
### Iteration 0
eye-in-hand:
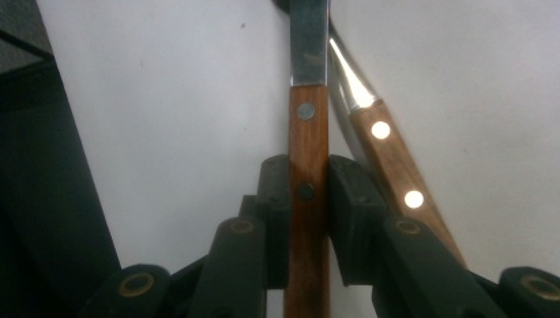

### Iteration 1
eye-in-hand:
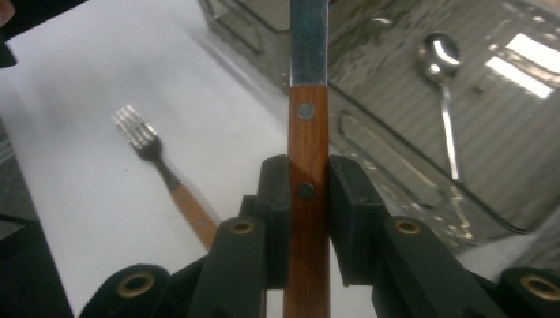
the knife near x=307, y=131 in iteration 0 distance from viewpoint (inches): 3.3
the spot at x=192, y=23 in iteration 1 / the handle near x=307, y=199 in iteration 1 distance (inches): 12.9
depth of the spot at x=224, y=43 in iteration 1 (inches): 12.6
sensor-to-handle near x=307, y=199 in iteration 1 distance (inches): 3.2
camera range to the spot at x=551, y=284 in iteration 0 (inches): 2.1
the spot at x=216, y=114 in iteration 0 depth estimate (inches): 4.8
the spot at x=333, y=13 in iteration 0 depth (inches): 4.9
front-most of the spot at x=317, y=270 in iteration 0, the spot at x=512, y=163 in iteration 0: spot at x=317, y=270 in iteration 0
